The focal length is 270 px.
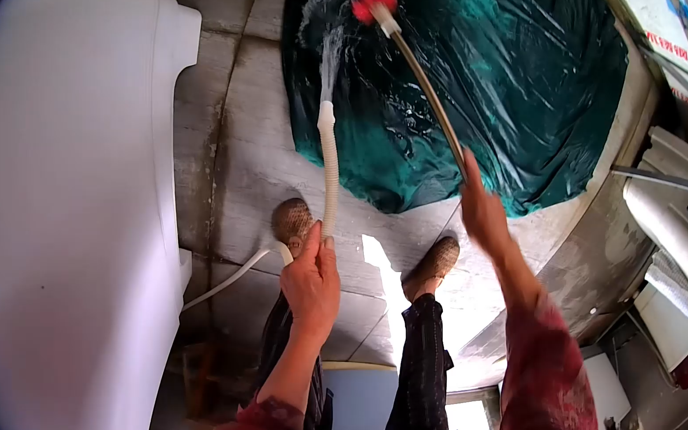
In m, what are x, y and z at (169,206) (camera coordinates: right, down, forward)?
(-0.345, -0.017, 0.455)

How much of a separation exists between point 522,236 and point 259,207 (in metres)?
0.753

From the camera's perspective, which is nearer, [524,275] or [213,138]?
[524,275]

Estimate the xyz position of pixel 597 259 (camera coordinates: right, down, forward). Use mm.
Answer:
(1097, 190, 776)

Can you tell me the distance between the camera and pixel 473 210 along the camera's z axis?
36.5cm

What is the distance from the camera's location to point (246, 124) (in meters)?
0.524

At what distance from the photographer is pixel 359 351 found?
0.985 m

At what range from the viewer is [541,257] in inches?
29.56

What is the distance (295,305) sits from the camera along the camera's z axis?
298 millimetres

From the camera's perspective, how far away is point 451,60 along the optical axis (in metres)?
0.440

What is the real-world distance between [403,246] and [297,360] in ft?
1.590

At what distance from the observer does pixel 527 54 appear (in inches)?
16.38

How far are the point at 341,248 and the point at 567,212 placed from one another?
2.388 feet

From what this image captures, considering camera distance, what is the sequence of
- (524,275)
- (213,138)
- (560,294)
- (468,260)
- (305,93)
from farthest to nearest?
(560,294) > (468,260) > (213,138) > (305,93) > (524,275)

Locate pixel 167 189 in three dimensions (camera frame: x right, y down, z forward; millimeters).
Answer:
(-333, -49, 432)

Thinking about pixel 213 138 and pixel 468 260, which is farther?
pixel 468 260

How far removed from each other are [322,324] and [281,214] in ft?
1.213

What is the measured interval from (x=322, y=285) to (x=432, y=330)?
43.6 centimetres

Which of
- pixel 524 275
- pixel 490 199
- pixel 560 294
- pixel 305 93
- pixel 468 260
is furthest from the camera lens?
pixel 560 294

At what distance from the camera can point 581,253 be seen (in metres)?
0.754

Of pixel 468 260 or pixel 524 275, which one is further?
pixel 468 260

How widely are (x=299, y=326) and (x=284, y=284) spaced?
5.3cm

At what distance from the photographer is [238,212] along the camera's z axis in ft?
2.090
